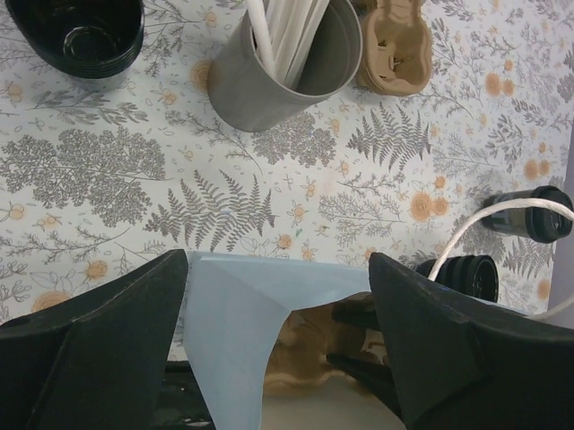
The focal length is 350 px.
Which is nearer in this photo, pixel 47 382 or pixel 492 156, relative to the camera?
pixel 47 382

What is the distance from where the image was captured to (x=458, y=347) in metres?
0.08

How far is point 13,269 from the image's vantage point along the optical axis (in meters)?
0.34

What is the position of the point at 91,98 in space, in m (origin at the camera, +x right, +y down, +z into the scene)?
(-0.198, -0.126, 0.365)

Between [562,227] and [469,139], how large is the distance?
192 mm

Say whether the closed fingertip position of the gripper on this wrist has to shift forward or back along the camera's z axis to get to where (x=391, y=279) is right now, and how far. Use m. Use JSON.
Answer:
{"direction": "back", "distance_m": 0.028}

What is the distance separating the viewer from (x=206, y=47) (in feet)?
1.34

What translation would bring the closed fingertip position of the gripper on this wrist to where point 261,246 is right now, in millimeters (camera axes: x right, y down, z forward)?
(-22, 18, 298)

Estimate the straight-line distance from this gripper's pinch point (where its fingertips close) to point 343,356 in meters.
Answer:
0.18

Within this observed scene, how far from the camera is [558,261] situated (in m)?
0.71

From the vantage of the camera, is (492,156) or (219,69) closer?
(219,69)

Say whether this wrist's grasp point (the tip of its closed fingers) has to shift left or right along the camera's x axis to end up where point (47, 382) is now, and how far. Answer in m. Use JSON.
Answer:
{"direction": "left", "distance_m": 0.041}

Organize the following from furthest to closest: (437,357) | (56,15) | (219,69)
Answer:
(219,69), (56,15), (437,357)

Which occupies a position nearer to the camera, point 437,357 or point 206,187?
point 437,357

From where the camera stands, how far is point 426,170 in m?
0.55

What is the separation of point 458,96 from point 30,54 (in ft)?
1.93

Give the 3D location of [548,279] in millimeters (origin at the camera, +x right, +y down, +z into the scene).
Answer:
(534, 123, 691)

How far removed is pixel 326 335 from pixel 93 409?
9.67 inches

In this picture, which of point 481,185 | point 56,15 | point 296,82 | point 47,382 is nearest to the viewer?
point 47,382

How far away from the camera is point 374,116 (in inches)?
19.98

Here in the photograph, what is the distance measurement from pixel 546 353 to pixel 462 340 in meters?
0.02

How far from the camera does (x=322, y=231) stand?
1.579ft

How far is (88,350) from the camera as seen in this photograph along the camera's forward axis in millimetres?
76

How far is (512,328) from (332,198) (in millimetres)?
419

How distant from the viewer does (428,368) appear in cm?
9.3

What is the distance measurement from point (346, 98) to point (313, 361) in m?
0.35

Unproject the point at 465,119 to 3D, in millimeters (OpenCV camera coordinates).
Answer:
(308, -164, 580)
